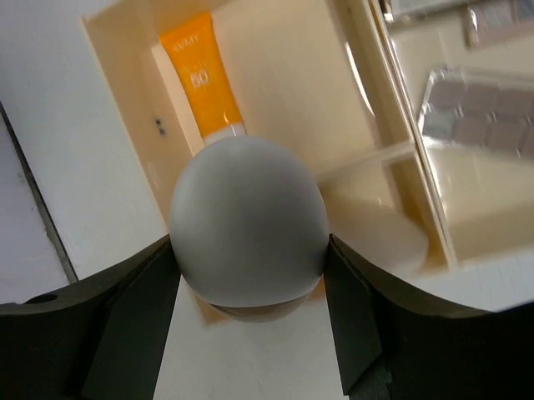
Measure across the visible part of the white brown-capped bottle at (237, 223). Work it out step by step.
Physical span ≈ 6.3 cm
Edge pixels: (170, 208), (327, 244)
Span in the image = √((327 - 170)² + (244 - 208)²) = 161 px
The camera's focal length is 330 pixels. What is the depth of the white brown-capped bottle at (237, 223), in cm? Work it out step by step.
Distance from the camera = focal length · physical span / span in the image = 330 · 6.3 / 161 = 12.9 cm
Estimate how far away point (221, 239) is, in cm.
12.2
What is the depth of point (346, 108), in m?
0.24
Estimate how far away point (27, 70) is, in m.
0.31
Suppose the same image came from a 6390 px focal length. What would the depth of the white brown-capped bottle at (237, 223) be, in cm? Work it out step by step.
Distance from the camera = focal length · physical span / span in the image = 6390 · 6.3 / 161 = 250.0 cm
